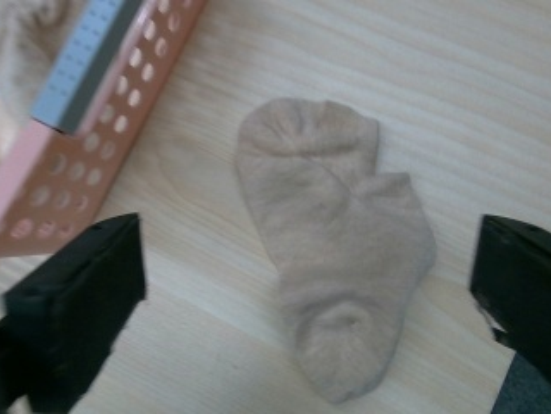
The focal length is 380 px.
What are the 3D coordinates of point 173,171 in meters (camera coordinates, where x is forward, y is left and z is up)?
(0.207, 0.057, 0.020)

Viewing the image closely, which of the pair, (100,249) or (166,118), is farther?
(166,118)

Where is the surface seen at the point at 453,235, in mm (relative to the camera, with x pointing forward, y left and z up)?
(194, -92, -15)

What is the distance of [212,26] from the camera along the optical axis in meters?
0.21

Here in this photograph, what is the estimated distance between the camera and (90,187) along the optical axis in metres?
0.19

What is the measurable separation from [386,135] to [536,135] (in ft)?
0.26

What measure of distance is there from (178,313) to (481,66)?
21.1 cm

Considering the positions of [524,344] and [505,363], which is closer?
[524,344]

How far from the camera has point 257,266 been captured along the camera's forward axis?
0.20 m

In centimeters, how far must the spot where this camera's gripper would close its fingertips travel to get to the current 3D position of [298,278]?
9.0

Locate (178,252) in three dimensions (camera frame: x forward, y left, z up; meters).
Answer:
(0.202, 0.053, -0.025)

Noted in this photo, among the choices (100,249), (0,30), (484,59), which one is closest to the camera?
(100,249)

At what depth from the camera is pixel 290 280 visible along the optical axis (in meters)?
0.20

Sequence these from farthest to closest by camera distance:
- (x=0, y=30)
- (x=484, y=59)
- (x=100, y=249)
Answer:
(x=484, y=59) > (x=0, y=30) > (x=100, y=249)

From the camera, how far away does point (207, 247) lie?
0.20m

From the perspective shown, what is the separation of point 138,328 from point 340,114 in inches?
6.22

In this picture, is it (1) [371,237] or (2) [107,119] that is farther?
(1) [371,237]

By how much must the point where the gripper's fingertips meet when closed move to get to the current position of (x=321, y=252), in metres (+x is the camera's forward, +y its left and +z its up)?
(0.085, -0.016, -0.018)

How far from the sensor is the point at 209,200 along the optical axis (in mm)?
204

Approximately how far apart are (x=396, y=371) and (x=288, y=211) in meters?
0.10

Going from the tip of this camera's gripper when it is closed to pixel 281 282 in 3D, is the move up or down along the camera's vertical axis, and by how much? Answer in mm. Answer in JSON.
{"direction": "down", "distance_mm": 33}

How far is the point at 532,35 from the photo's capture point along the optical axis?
0.20 m

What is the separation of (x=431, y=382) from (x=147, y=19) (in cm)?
22.0

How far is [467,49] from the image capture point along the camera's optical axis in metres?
0.20

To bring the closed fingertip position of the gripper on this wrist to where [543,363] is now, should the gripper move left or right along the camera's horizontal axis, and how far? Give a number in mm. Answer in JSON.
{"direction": "right", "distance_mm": 44}

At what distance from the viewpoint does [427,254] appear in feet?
0.63
